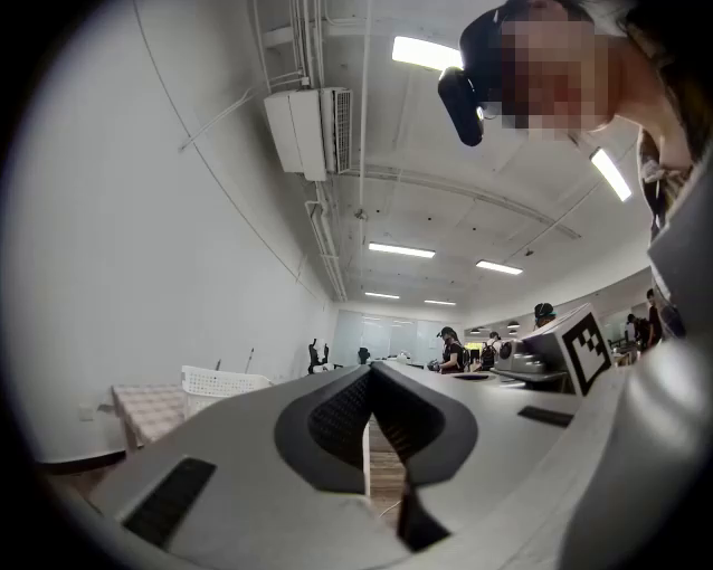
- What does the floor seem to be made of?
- The floor seems to be made of wood or wood-look planks.
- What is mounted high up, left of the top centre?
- A white air conditioning unit
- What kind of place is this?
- It is a large indoor workspace with white walls and several people in the background.
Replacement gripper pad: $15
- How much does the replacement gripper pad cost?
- $15
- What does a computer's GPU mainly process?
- Graphics and images
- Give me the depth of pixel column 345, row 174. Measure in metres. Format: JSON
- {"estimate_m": 2.06}
